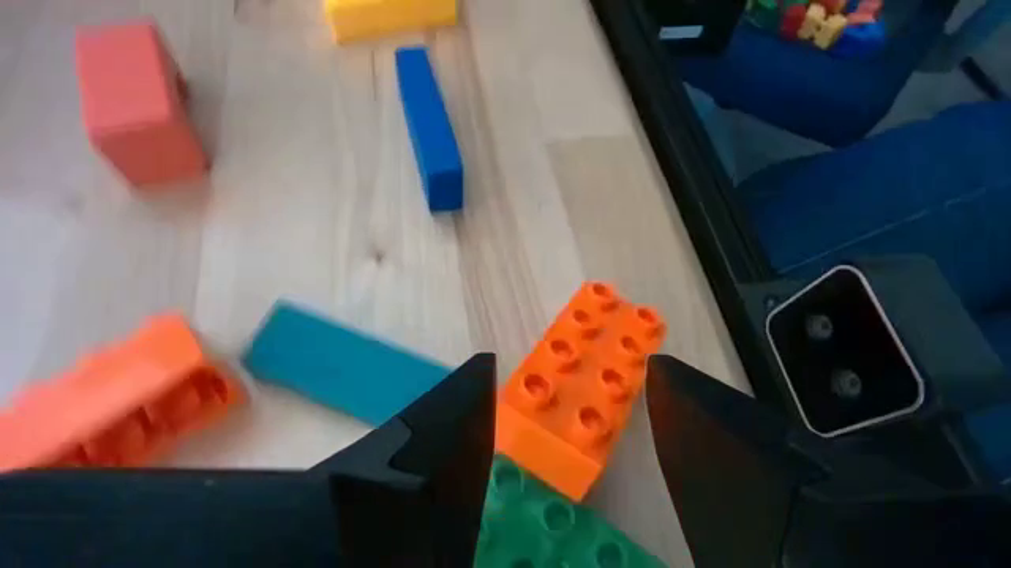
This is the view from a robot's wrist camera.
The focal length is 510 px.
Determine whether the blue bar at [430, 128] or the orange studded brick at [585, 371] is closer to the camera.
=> orange studded brick
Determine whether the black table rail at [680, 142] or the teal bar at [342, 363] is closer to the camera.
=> teal bar
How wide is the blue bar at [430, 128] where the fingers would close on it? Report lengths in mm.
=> 16
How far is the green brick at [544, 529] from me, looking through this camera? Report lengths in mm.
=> 127
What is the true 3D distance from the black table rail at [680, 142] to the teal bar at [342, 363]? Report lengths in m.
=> 0.174
